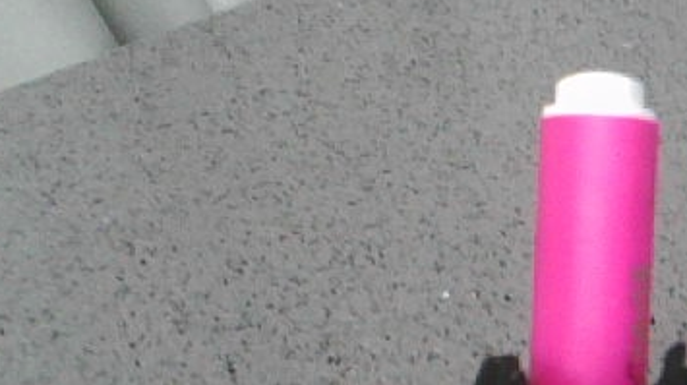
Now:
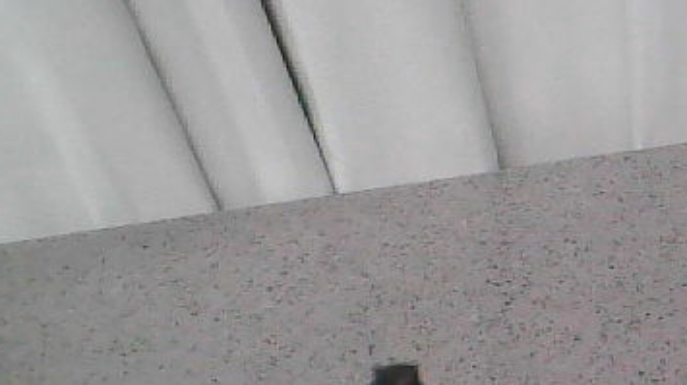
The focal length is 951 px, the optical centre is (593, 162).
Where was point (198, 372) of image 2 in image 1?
out of view
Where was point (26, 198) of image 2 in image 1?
out of view
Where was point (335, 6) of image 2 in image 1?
out of view
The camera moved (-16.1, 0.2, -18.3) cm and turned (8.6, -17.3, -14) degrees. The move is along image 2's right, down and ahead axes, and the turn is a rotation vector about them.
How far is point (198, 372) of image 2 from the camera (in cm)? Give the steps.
Same point in image 1: out of view, so can't triangulate
Depth ≈ 49.1 cm
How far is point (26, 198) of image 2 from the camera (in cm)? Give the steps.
Same point in image 1: out of view, so can't triangulate
Depth ≈ 59.4 cm
